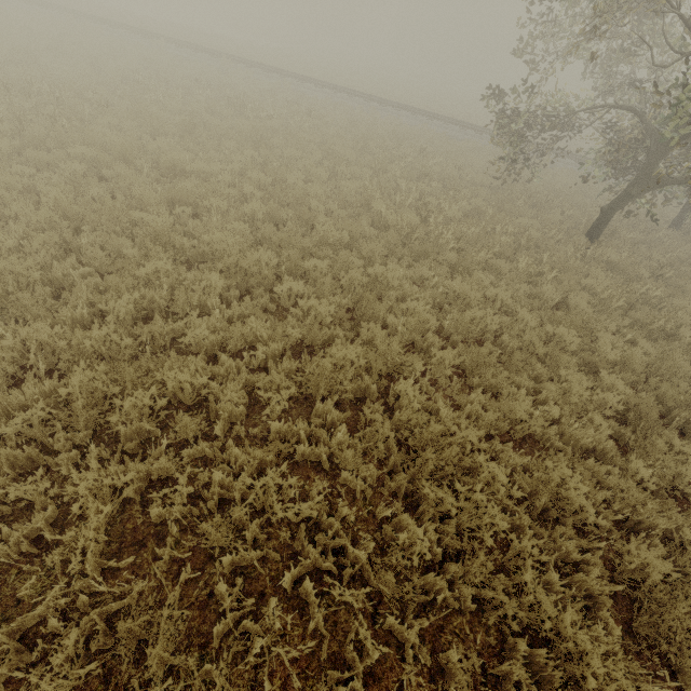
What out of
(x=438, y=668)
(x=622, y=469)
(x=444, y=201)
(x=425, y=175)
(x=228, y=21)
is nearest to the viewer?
(x=438, y=668)

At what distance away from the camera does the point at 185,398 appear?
4.51 meters

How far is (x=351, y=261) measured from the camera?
23.9 feet

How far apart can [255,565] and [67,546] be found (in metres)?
1.76

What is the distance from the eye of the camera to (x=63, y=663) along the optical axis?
2.49m

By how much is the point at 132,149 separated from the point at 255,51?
3153 centimetres

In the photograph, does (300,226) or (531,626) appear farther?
(300,226)

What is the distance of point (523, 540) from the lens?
3.81 m

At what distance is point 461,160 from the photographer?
1653 cm

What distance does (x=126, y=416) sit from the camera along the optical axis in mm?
3992

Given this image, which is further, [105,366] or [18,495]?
[105,366]

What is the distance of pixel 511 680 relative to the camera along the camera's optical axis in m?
3.05

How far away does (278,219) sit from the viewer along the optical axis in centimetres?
879

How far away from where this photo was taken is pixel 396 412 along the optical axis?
4.76 meters

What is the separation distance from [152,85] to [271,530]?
17544 mm

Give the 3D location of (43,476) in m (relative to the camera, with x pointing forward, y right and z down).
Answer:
(3.65, -3.18, 1.38)

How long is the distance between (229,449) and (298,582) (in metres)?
1.55

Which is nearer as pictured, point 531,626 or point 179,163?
point 531,626

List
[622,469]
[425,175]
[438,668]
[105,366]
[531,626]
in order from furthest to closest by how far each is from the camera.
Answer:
[425,175] > [622,469] > [105,366] > [531,626] > [438,668]

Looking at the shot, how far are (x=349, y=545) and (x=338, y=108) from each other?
22.9 meters

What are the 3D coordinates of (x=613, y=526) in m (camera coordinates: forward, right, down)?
(4.57, 3.55, 2.39)
